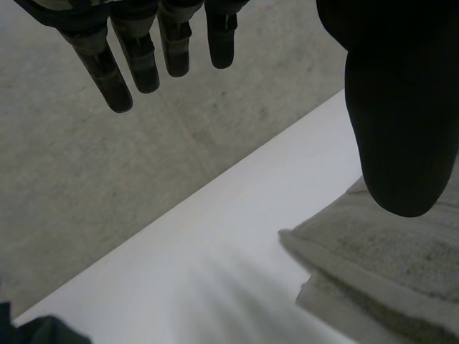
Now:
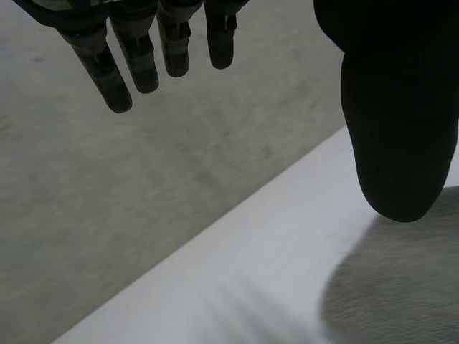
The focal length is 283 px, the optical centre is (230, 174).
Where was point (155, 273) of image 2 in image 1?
[153, 227]
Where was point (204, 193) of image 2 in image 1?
[201, 152]
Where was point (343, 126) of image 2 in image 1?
[339, 91]
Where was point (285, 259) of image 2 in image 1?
[284, 203]
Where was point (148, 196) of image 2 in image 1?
[145, 153]
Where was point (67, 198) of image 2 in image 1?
[64, 152]
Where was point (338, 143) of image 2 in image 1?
[333, 106]
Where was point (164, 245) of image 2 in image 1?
[161, 202]
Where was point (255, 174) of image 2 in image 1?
[251, 135]
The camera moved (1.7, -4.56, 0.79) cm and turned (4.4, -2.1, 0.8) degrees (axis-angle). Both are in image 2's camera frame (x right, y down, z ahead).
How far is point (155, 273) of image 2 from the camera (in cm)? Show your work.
Same point in image 1: (153, 227)
Lens distortion: small
With the camera's turn undone = (153, 227) rotated by (-4.4, 2.1, -0.8) degrees = (164, 250)
Disparity in y = 250 - 273 = -23 px
Pixels from centre = 250 - 174 = 76 px
Depth = (focal length · move down - pixels from centre · move ahead) / disparity = (283 · (-4.56) - 76 · 0.79) / (-23) = (-1290.48 - 60.04) / (-23) = -1350.52 / (-23) = 58.7 cm
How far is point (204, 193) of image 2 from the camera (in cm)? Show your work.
Same point in image 1: (201, 152)
Lens distortion: small
With the camera's turn undone = (201, 152) rotated by (-4.4, 2.1, -0.8) degrees = (211, 174)
Disparity in y = 174 - 193 = -19 px
Pixels from centre = 174 - 174 = 0 px
Depth = (focal length · move down - pixels from centre · move ahead) / disparity = (283 · (-4.56) - 0 · 0.79) / (-19) = (-1290.48 - 0) / (-19) = -1290.48 / (-19) = 67.9 cm
